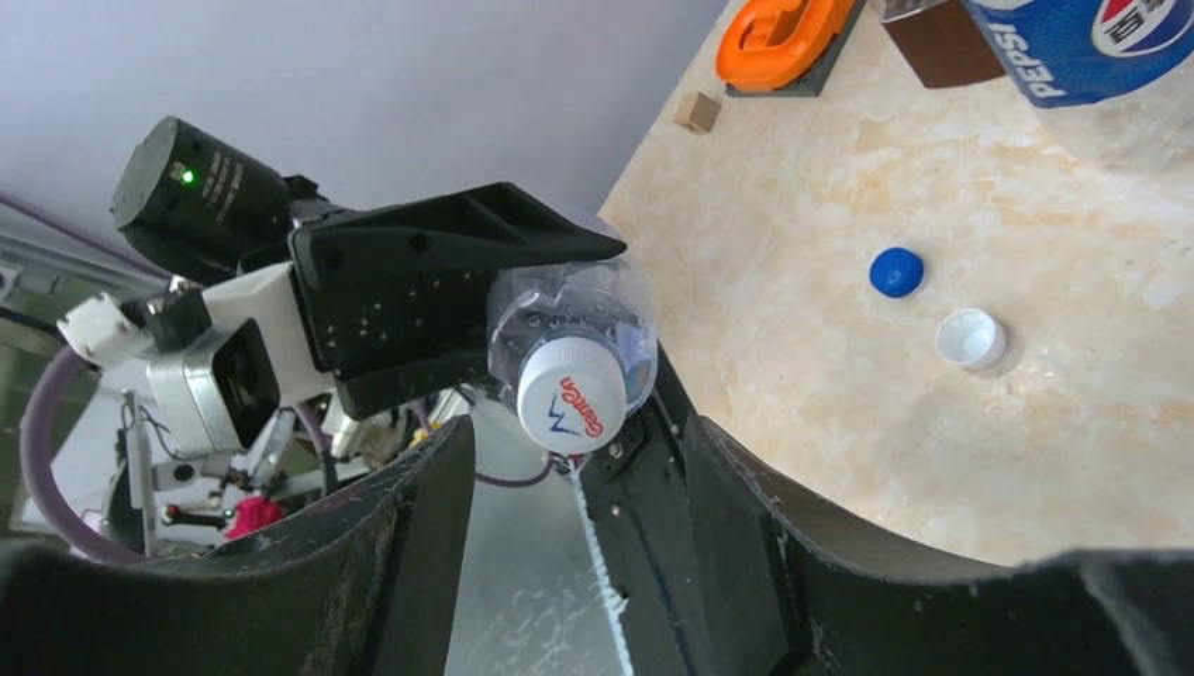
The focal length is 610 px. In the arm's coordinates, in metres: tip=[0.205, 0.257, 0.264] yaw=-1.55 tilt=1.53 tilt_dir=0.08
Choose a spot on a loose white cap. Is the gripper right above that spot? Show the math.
Loose white cap: pixel (972, 341)
Going straight down, the gripper lands at: (1040, 582)
Offset right in the picture ≈ 0.018 m (measured parallel to the ground, though from here the point appears left of the landing spot)
Offset up in the picture ≈ 0.121 m
Picture right, in the arm's axes = (cos(yaw), sin(yaw)) = (cos(-1.55), sin(-1.55)) = (0.021, -1.000)
Picture up, in the arm's axes = (-sin(yaw), cos(yaw)) = (1.000, 0.021)
Move = offset right · picture right + offset up · picture up = 0.018 · (0.021, -1.000) + 0.121 · (1.000, 0.021) = (0.121, -0.015) m
Target = tip + move = (0.205, 0.257) + (0.121, -0.015) = (0.326, 0.242) m
Length of the move = √(0.121² + (-0.015)²) = 0.122 m
Lined up (within 0.02 m)? 0.122 ≥ 0.02, so no
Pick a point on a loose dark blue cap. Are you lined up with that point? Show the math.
Loose dark blue cap: pixel (896, 272)
Going straight down, the gripper lands at: (1040, 582)
Offset right in the picture ≈ -0.003 m
Offset up in the picture ≈ 0.180 m
Picture right, in the arm's axes = (cos(yaw), sin(yaw)) = (cos(-1.55), sin(-1.55)) = (0.021, -1.000)
Picture up, in the arm's axes = (-sin(yaw), cos(yaw)) = (1.000, 0.021)
Move = offset right · picture right + offset up · picture up = -0.003 · (0.021, -1.000) + 0.180 · (1.000, 0.021) = (0.180, 0.007) m
Target = tip + move = (0.205, 0.257) + (0.180, 0.007) = (0.385, 0.264) m
Length of the move = √(0.180² + 0.007²) = 0.180 m
Lined up (within 0.02 m)? 0.180 ≥ 0.02, so no
